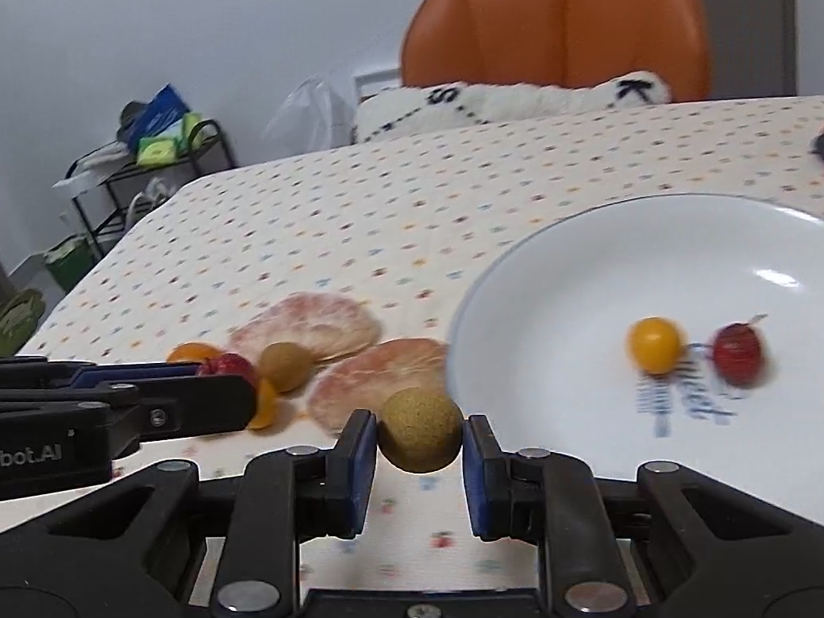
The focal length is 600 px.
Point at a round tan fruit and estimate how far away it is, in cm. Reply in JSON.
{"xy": [421, 429], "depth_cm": 13.4}
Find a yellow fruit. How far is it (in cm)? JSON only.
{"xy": [655, 345], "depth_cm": 23.0}
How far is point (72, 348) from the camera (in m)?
0.383
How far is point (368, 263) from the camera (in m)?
0.380
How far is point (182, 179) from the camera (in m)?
1.835
